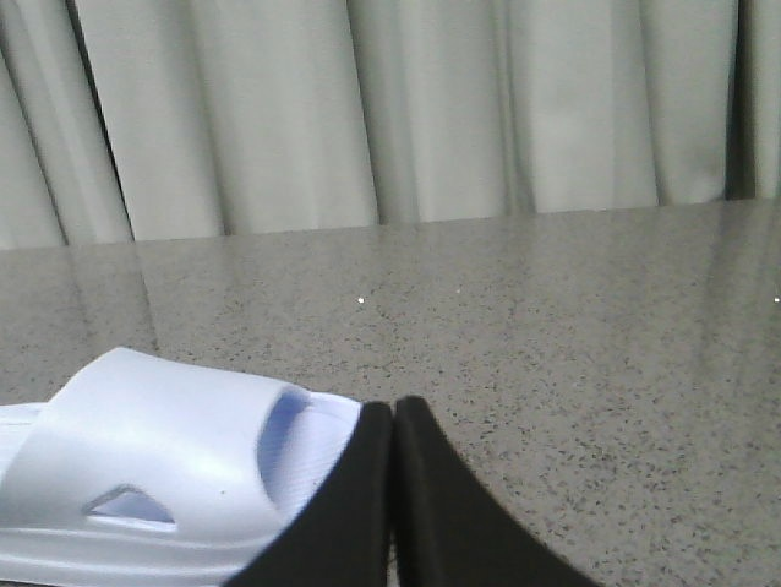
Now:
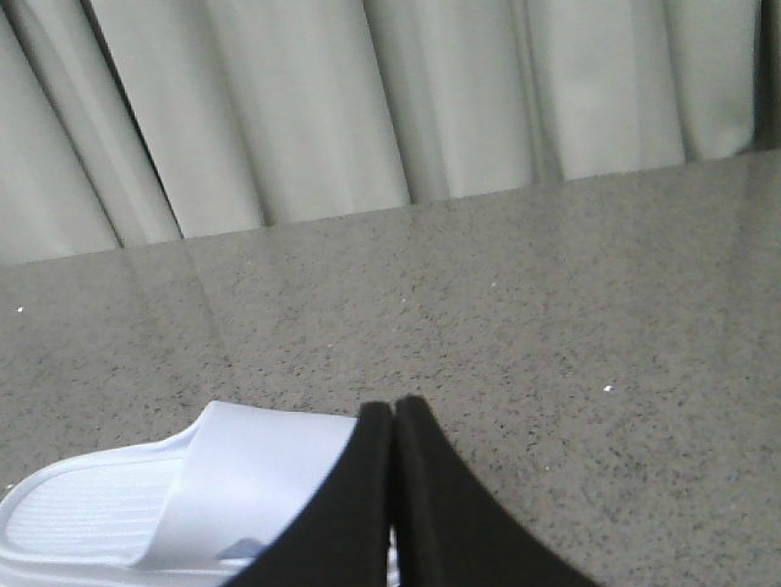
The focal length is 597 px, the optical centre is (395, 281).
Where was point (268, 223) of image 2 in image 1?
[227, 233]
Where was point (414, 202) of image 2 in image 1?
[383, 223]
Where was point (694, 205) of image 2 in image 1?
[668, 237]
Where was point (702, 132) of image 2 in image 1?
[675, 179]
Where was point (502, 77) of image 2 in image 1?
[480, 103]
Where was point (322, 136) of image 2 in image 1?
[293, 146]
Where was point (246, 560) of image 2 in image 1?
[122, 520]
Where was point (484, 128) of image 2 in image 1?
[459, 152]
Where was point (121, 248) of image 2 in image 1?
[66, 245]
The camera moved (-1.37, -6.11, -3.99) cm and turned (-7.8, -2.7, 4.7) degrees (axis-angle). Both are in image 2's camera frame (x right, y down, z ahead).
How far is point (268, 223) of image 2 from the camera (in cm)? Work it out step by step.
In image 1: (227, 233)
Lens distortion: small
With the camera's turn undone = (227, 233) rotated by (7.8, 2.7, -4.7) degrees = (247, 164)
Disparity in y = 164 - 223 = -59 px
Pixels from centre = 164 - 281 = -117 px
Depth = (focal length · move down - pixels from centre · move ahead) / disparity = (597 · (-6.11) - (-117) · (-3.99)) / (-59) = (-3647.67 - 466.83) / (-59) = -4114.5 / (-59) = 69.7 cm
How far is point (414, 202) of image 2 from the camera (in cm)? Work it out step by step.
In image 1: (383, 223)
Lens distortion: small
With the camera's turn undone = (383, 223) rotated by (7.8, 2.7, -4.7) degrees = (403, 139)
Disparity in y = 139 - 202 = -63 px
Pixels from centre = 139 - 281 = -142 px
Depth = (focal length · move down - pixels from centre · move ahead) / disparity = (597 · (-6.11) - (-142) · (-3.99)) / (-63) = (-3647.67 - 566.58) / (-63) = -4214.25 / (-63) = 66.9 cm
